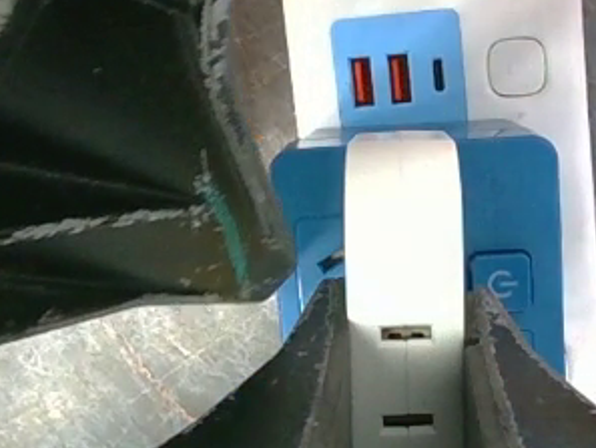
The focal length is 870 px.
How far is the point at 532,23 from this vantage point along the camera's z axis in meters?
0.220

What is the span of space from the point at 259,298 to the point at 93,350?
0.135 m

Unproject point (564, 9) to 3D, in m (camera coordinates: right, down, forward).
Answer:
(0.070, -0.056, 0.218)

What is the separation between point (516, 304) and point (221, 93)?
88 millimetres

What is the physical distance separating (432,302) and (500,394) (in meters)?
0.027

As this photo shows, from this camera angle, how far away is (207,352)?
280mm

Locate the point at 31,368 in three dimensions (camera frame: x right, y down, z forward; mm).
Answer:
(-82, 45, 288)

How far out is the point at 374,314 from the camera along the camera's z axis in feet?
0.395

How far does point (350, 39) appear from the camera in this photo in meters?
0.226

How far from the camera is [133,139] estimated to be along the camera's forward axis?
0.118m

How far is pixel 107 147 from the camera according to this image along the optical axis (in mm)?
118

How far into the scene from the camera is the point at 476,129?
196 mm

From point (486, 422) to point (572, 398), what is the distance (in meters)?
0.011

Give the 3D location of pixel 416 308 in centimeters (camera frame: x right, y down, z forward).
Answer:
(1.7, 1.2, 11.9)

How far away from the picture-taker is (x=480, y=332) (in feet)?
0.382

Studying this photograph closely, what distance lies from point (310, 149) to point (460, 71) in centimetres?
6.8

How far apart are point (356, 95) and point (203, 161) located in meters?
0.112

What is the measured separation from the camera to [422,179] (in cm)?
12.3
